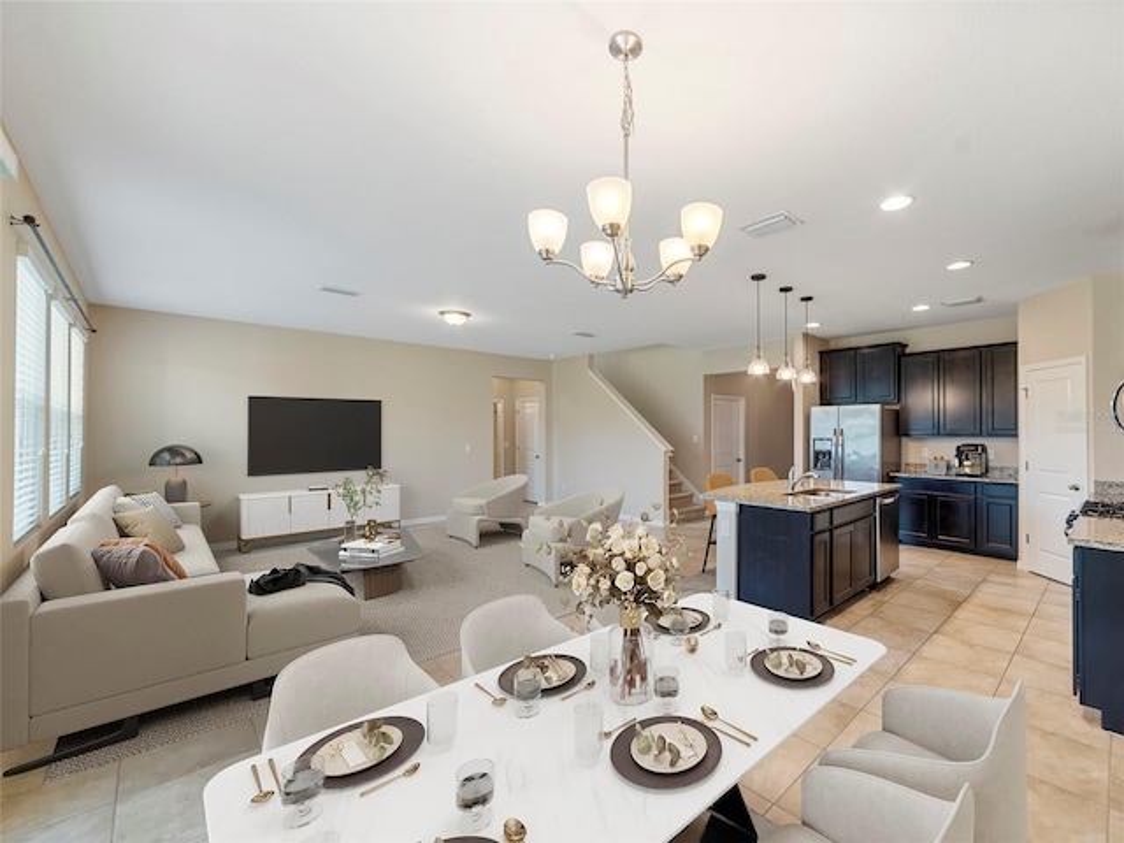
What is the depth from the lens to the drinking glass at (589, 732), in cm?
117.9
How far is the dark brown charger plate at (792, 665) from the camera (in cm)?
158.1
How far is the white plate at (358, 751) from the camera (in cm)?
119.4
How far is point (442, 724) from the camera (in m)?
1.24
